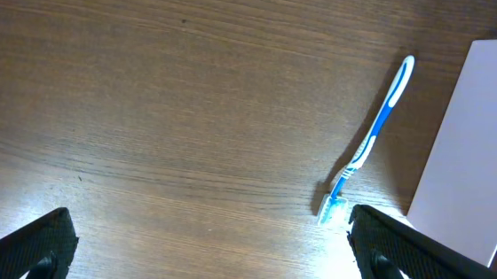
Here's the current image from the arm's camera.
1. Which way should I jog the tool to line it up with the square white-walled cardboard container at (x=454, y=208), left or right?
Right
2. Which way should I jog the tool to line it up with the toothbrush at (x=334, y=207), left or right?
Right
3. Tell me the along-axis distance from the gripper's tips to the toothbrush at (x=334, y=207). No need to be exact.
16 centimetres
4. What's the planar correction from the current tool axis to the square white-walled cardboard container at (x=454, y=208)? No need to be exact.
Right 20 centimetres, then down 10 centimetres
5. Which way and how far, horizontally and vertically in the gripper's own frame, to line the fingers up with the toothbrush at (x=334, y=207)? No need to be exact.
Right 12 centimetres, then down 14 centimetres
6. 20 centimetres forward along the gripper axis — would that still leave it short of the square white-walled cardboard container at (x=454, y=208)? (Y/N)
N
